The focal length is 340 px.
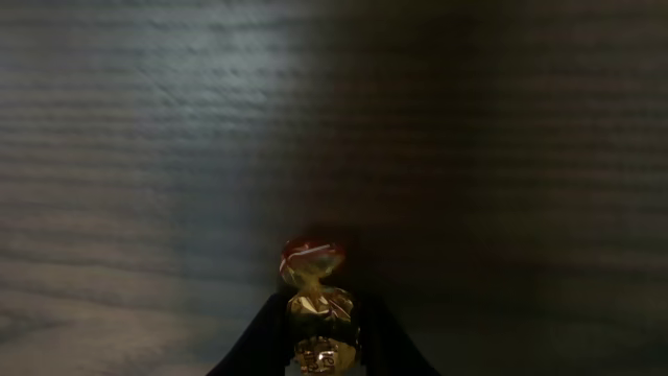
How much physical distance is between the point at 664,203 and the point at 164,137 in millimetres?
129

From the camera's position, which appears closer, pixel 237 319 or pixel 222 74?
pixel 222 74

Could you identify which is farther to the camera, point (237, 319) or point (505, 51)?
point (237, 319)

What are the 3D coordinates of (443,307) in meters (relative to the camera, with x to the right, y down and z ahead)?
(0.032, 0.033, 0.098)

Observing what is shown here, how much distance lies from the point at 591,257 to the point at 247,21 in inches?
4.21

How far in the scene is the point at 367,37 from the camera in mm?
78

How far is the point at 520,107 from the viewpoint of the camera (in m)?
0.08

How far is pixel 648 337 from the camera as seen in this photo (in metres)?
0.10

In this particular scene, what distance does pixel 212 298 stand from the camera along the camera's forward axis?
0.10 metres

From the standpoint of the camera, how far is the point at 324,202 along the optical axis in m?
0.09

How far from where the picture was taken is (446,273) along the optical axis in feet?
0.31

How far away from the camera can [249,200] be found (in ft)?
0.30

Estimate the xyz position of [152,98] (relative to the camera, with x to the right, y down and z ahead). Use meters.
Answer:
(-0.044, -0.023, 0.083)

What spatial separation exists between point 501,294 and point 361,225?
4.5 centimetres

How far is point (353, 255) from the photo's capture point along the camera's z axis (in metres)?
0.09

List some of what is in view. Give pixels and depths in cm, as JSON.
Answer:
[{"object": "gold-wrapped candy", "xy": [318, 304], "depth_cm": 8.1}]

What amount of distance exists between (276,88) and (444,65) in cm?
4.0
